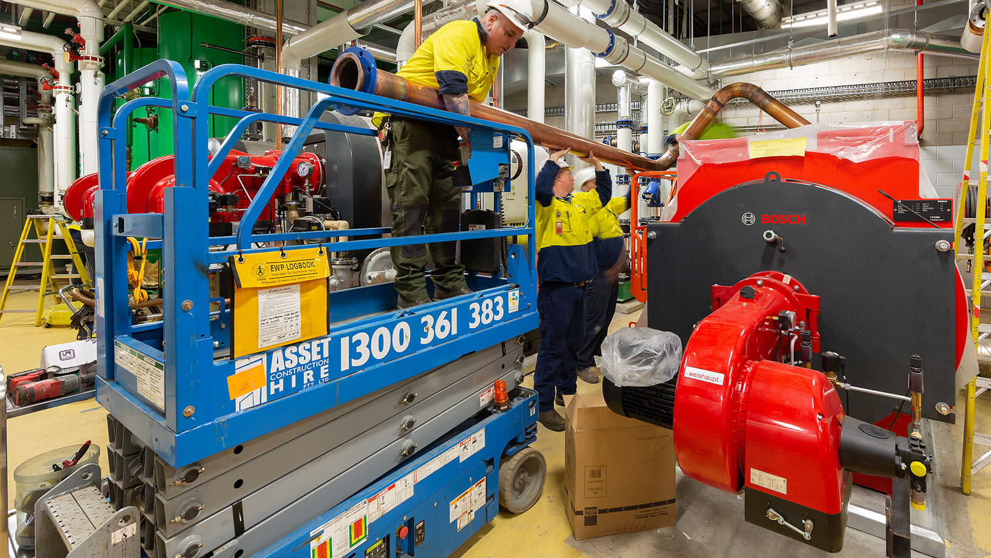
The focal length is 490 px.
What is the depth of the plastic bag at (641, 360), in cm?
161.6
